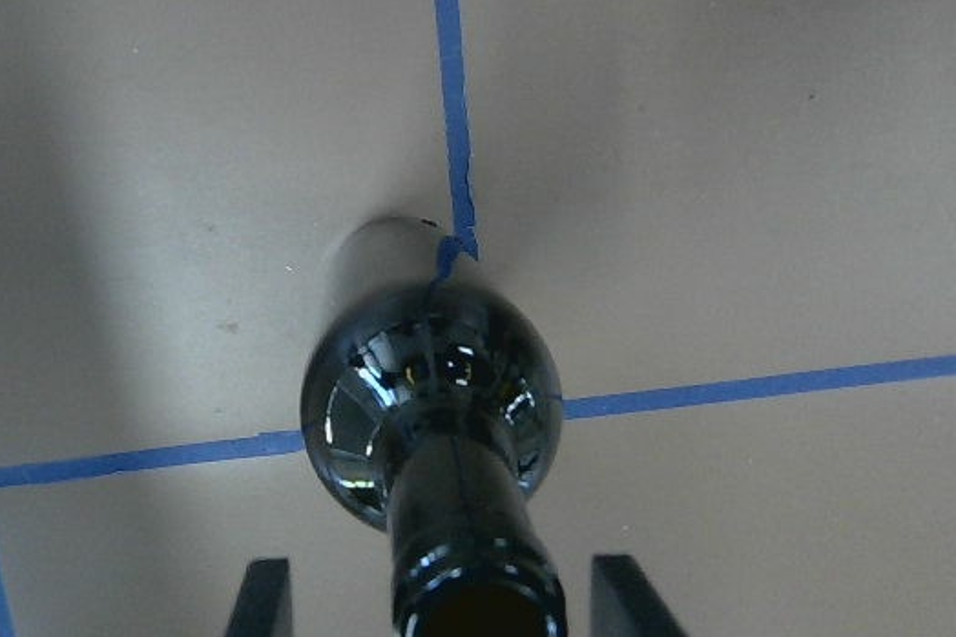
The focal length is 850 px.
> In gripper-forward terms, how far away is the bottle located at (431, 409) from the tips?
Roughly 0.045 meters.
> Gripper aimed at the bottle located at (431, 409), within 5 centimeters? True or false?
true
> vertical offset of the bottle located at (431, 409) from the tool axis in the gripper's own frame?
Up 0.024 meters.
